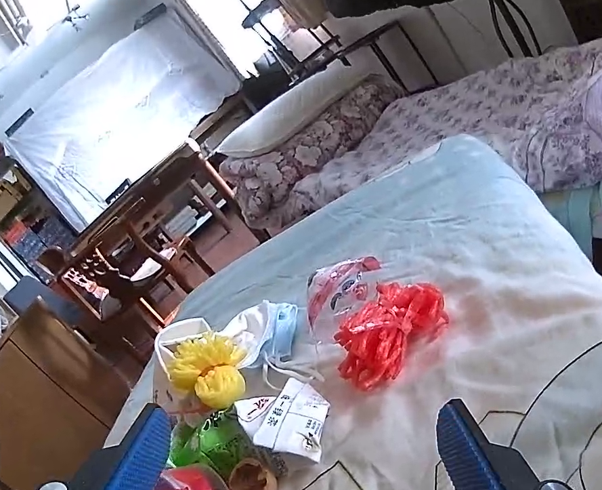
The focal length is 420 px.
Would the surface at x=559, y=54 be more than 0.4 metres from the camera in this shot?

Yes.

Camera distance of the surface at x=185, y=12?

325.5 centimetres.

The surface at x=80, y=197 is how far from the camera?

326.0 centimetres.

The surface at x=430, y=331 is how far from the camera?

23.0 centimetres.

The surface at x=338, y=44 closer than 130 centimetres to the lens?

No.

